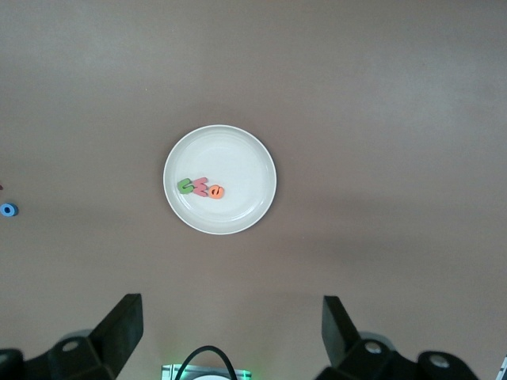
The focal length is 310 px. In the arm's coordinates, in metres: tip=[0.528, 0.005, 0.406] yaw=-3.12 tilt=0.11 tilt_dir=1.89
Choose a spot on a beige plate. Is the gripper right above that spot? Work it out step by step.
Beige plate: pixel (238, 157)
Spot straight below the gripper: (239, 174)
Offset right in the picture ≈ -0.001 m
Offset up in the picture ≈ 0.030 m
Picture right, in the arm's axes = (cos(yaw), sin(yaw)) = (cos(-3.12), sin(-3.12)) = (-1.000, -0.022)
Picture up, in the arm's axes = (-sin(yaw), cos(yaw)) = (0.022, -1.000)
Move = offset right × picture right + offset up × picture up = -0.001 × (-1.000, -0.022) + 0.030 × (0.022, -1.000) = (0.002, -0.030) m
Goal = tip + move = (0.528, 0.005) + (0.002, -0.030) = (0.530, -0.025) m
Length of the move = √(0.002² + (-0.030)²) = 0.030 m
Lined up (within 0.02 m)? 0.030 ≥ 0.02, so no
